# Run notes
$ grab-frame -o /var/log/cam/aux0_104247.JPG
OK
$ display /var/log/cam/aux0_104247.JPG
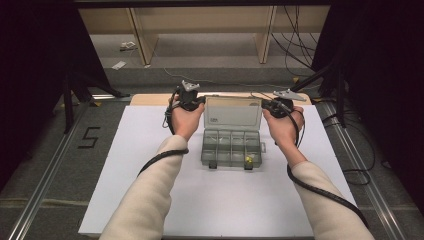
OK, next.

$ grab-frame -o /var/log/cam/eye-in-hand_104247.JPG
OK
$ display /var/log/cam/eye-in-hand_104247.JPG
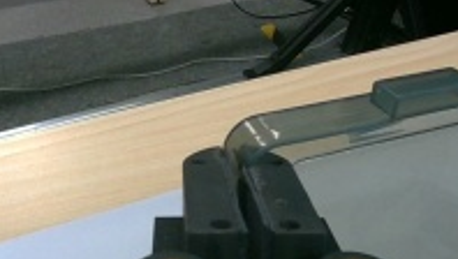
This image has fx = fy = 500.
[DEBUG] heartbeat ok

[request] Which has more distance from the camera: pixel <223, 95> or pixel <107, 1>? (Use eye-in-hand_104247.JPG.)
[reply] Farther: pixel <107, 1>
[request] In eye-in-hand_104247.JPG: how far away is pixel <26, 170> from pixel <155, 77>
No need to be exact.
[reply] My estimate is 1.2 m.
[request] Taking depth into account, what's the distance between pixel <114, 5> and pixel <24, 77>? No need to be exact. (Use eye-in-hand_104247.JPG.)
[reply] Estimated: 0.5 m.
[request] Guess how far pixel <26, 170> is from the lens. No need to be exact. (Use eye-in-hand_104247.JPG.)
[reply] That's 0.3 m.
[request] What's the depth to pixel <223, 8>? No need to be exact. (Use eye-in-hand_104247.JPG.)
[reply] Looks like 1.8 m.
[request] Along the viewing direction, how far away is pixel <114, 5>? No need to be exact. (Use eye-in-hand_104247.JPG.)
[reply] About 1.7 m from the camera.
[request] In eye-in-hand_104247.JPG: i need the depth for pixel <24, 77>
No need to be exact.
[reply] Estimated at 1.4 m.
